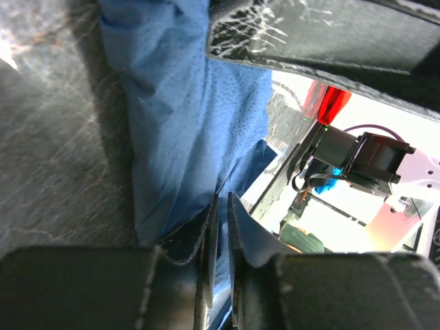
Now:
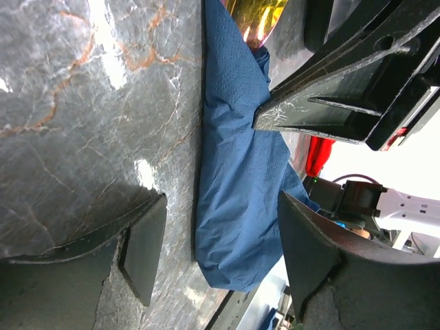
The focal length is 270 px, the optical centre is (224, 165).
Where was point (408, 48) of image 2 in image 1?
out of view
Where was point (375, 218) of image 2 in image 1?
[391, 185]
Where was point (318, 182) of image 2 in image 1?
[329, 131]
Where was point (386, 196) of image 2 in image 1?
[411, 159]
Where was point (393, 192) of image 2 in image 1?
[421, 154]
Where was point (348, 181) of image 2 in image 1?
[366, 133]
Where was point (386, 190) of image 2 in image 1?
[413, 151]
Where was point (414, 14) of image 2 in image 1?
out of view
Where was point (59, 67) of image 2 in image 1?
out of view
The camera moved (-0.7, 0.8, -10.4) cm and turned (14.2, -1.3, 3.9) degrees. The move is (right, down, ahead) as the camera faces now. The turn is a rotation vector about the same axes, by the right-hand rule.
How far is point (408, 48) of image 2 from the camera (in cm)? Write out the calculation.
Match in image 1: out of view, so can't triangulate
Estimated depth ≈ 14.1 cm
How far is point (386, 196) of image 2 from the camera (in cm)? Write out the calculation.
Match in image 1: (411, 159)
Lens distortion: small
Corrected for the turn = (411, 159) rotated by (-14.2, 1.3, -3.9) degrees = (426, 214)
Shift in x = 426 − 386 = 40 px
Pixels from centre = 426 − 224 = 202 px
Depth = (focal length × move right − pixels from centre × move ahead) / shift = (270 × (-0.7) − 202 × (-10.4)) / 40 = (-189 − (-2100.8)) / 40 = 1911.8 / 40 = 47.8 cm
